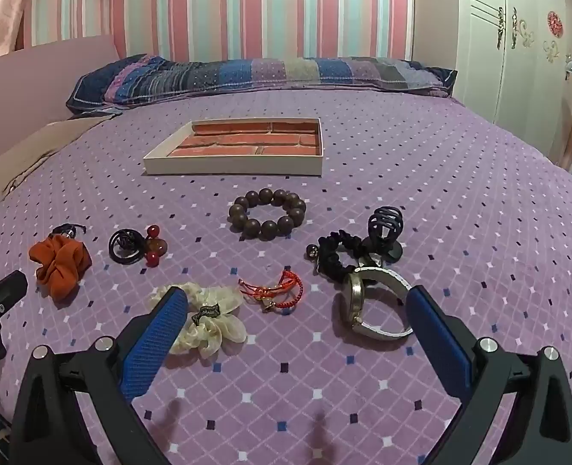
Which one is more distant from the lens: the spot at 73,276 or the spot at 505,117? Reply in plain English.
Of the spot at 73,276 and the spot at 505,117, the one with the larger depth is the spot at 505,117.

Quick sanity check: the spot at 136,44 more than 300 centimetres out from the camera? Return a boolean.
False

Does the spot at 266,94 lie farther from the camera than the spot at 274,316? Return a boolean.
True

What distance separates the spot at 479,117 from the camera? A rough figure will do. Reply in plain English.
The distance from the camera to the spot at 479,117 is 87 centimetres.

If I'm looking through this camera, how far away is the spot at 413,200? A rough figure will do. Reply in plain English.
The depth of the spot at 413,200 is 36 centimetres.

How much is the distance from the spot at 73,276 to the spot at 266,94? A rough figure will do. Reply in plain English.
The spot at 73,276 and the spot at 266,94 sit about 104 centimetres from each other.

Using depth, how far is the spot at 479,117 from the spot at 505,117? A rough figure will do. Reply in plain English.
In the real scene, the spot at 479,117 and the spot at 505,117 are separated by 69 centimetres, point to point.

